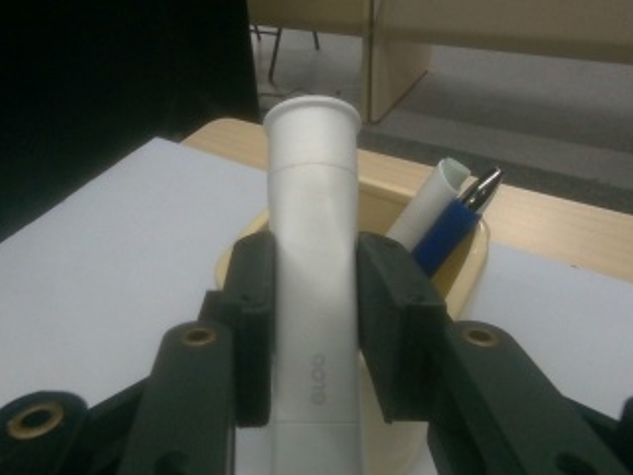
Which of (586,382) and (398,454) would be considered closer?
(398,454)

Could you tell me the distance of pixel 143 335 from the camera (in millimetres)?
271

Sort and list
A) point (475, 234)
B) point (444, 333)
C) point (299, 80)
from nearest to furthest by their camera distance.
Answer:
point (444, 333) < point (475, 234) < point (299, 80)

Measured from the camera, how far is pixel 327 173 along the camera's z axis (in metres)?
0.09

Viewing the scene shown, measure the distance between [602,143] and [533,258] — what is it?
5.063 feet

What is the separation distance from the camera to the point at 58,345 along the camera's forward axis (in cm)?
26.7

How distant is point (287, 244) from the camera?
0.09 meters

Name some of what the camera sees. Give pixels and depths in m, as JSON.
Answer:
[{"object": "white tube", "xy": [432, 202], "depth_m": 0.165}, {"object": "blue pen", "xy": [452, 226], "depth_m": 0.163}, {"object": "cream pen holder", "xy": [461, 276], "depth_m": 0.149}, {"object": "white glue stick", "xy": [311, 228], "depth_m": 0.087}]

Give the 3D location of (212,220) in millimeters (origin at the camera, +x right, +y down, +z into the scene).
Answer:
(-87, -14, 351)

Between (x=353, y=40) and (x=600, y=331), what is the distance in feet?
7.87

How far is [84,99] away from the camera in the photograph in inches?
26.06

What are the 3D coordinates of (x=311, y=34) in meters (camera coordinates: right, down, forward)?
(-0.033, -1.162, 2.466)

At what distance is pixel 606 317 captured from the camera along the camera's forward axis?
266 mm

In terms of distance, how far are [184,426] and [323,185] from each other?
54mm

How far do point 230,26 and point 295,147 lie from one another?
112.9 cm

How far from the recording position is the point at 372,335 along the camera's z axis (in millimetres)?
84

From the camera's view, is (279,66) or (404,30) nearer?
(404,30)

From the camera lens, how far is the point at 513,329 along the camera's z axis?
10.34 inches
